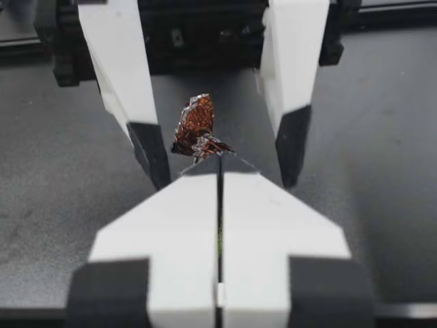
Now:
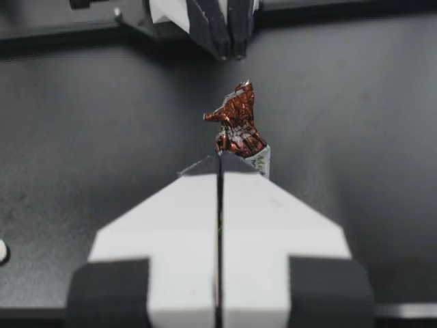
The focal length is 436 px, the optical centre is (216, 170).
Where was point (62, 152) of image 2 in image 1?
[69, 166]
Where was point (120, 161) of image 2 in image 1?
[129, 177]
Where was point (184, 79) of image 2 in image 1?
[194, 89]
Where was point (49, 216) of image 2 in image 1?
[55, 235]
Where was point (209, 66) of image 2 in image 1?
[221, 75]
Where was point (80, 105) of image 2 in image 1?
[88, 116]
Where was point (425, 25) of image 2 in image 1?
out of view
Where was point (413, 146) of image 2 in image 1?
out of view
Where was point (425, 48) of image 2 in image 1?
out of view
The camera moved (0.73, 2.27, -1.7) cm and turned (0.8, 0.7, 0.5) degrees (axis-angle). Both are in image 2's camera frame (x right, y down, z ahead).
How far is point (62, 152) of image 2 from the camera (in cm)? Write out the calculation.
In image 1: (69, 166)
Lens distortion: small
Corrected for the turn = (69, 166) rotated by (-0.8, -0.7, -0.5) degrees = (63, 173)
Disparity in y = 173 − 152 = 21 px
Pixels from centre = 173 − 170 = 3 px
Depth = (focal length × move down − pixels from centre × move ahead) ÷ disparity = (436 × 2.27 − 3 × (-1.7)) ÷ 21 = (989.72 − (-5.1)) ÷ 21 = 994.82 ÷ 21 = 47.4 cm
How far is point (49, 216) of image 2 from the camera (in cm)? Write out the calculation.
In image 1: (55, 235)
Lens distortion: small
Corrected for the turn = (55, 235) rotated by (-0.8, -0.7, -0.5) degrees = (49, 243)
Disparity in y = 243 − 216 = 27 px
Pixels from centre = 243 − 170 = 73 px
Depth = (focal length × move down − pixels from centre × move ahead) ÷ disparity = (436 × 2.27 − 73 × (-1.7)) ÷ 27 = (989.72 − (-124.1)) ÷ 27 = 1113.82 ÷ 27 = 41.3 cm
